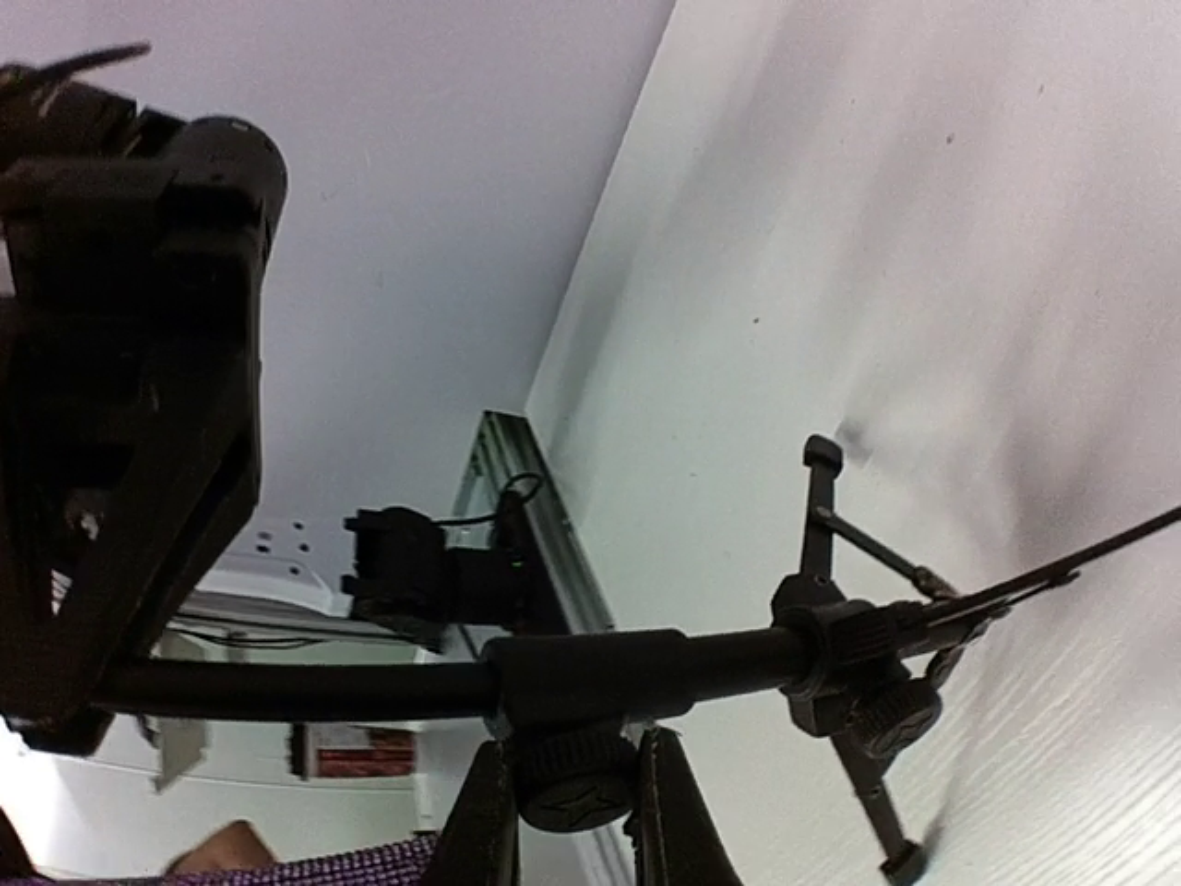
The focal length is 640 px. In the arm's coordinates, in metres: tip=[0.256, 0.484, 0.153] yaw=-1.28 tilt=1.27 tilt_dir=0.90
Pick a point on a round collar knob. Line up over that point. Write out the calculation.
Round collar knob: pixel (574, 774)
Spot straight below the gripper: (573, 767)
Error right in the image ≈ 0.004 m
Error up in the image ≈ -0.001 m
Image right, in the arm's axes = (cos(yaw), sin(yaw)) = (cos(-1.28), sin(-1.28)) = (0.287, -0.958)
Image up, in the arm's axes = (-sin(yaw), cos(yaw)) = (0.958, 0.287)
Move = error right × image right + error up × image up = 0.004 × (0.287, -0.958) + (-0.001) × (0.958, 0.287) = (0.000, -0.004) m
New position = tip + move = (0.256, 0.484) + (0.000, -0.004) = (0.256, 0.480) m
Distance to move = √(0.000² + (-0.004)²) = 0.004 m
Lined up before the move (within 0.02 m)? 0.004 < 0.02, so yes
